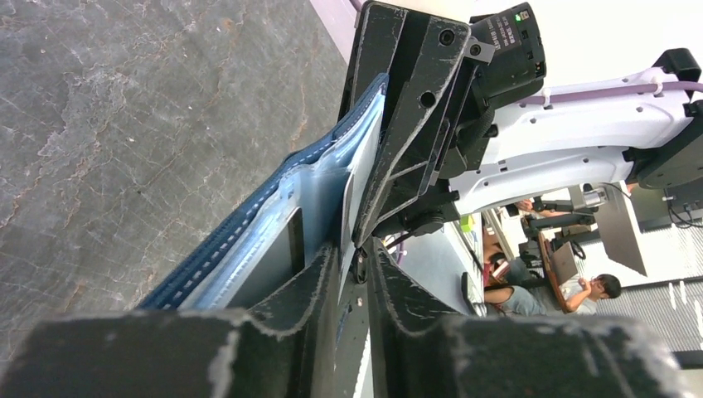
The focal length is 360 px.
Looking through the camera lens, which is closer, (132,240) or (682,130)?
(132,240)

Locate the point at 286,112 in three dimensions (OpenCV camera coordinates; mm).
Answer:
(-92, -113, 463)

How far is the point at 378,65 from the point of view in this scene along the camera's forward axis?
186mm

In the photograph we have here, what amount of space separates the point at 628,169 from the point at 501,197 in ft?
0.437

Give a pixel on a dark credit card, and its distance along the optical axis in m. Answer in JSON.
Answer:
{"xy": [285, 249], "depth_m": 0.109}

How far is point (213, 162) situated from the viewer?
0.339m

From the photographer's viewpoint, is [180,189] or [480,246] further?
[480,246]

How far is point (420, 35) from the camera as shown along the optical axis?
187 mm

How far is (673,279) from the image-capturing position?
12.756 feet

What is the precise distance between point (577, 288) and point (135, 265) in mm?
3490

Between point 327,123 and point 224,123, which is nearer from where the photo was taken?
point 224,123

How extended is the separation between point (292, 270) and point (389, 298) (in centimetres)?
4.6

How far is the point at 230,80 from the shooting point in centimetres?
39.2

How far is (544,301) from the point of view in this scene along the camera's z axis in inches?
122.61

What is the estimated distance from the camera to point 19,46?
23.3 centimetres

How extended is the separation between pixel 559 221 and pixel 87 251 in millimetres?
1456

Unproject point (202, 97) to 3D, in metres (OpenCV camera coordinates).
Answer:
(-0.152, -0.101, 0.351)

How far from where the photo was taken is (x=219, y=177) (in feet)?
1.118
